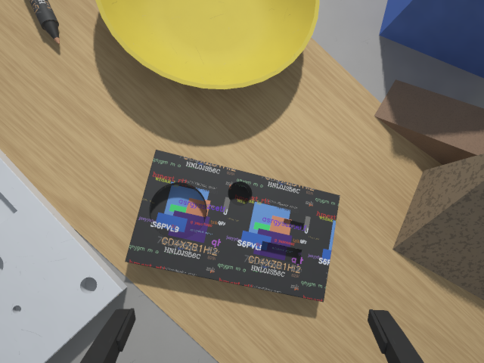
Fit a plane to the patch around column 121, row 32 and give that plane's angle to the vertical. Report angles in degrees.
35
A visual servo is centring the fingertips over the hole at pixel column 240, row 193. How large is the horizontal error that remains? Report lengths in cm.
6
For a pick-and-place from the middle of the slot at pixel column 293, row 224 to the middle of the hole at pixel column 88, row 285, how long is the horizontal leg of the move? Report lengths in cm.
14
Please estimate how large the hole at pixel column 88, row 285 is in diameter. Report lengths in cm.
1
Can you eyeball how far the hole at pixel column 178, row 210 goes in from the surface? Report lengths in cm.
1
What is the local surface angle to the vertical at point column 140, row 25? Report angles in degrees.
55
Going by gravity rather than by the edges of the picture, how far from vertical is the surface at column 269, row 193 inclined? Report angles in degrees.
90
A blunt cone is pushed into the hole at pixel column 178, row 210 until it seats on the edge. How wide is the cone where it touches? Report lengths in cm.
4
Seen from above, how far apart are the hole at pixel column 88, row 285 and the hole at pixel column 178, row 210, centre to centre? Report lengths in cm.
7
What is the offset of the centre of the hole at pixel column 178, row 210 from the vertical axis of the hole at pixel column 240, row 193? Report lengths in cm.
4
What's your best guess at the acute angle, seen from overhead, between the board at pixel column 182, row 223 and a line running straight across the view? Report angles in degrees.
12
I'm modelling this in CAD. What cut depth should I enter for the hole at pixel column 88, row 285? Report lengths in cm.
1
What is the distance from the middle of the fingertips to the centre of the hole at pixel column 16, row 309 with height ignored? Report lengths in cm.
13
